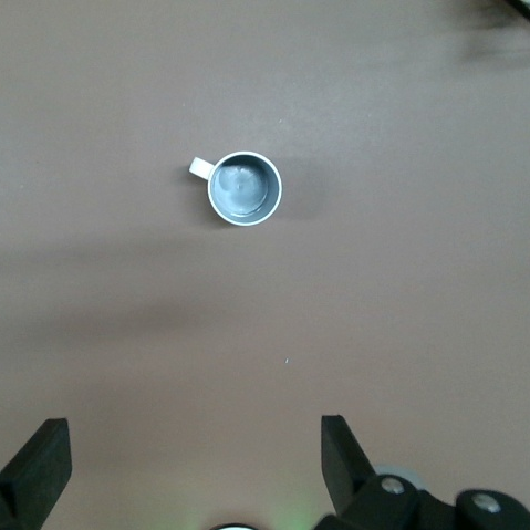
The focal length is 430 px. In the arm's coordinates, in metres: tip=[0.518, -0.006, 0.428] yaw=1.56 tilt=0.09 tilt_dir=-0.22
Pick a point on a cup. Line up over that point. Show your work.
Cup: pixel (242, 182)
Going straight down, the gripper lands at: (219, 247)
Error right in the picture ≈ 0.032 m
Error up in the picture ≈ 0.087 m
Picture right, in the arm's axes = (cos(yaw), sin(yaw)) = (cos(1.56), sin(1.56)) = (0.011, 1.000)
Picture up, in the arm's axes = (-sin(yaw), cos(yaw)) = (-1.000, 0.011)
Move = error right × picture right + error up × picture up = 0.032 × (0.011, 1.000) + 0.087 × (-1.000, 0.011) = (-0.087, 0.033) m
Target = tip + move = (0.518, -0.006) + (-0.087, 0.033) = (0.431, 0.027) m
Distance to move = √((-0.087)² + 0.033²) = 0.093 m
Lined up before moving (within 0.02 m)? 0.093 ≥ 0.02, so no
